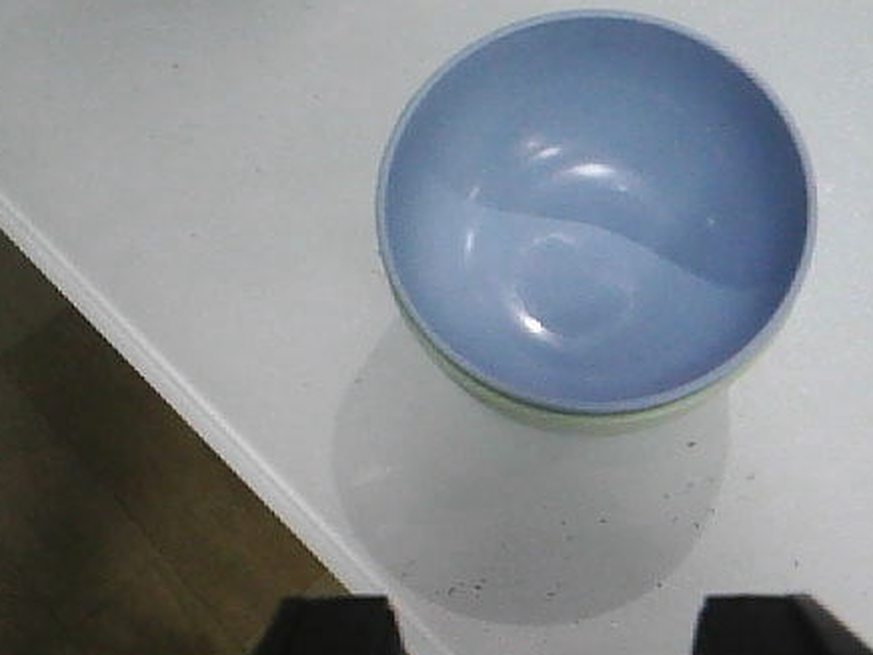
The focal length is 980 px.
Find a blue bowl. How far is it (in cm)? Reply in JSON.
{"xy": [595, 193], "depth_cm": 36.2}
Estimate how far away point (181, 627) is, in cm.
112.1
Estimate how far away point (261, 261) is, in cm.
38.2
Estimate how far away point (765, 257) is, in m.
0.323
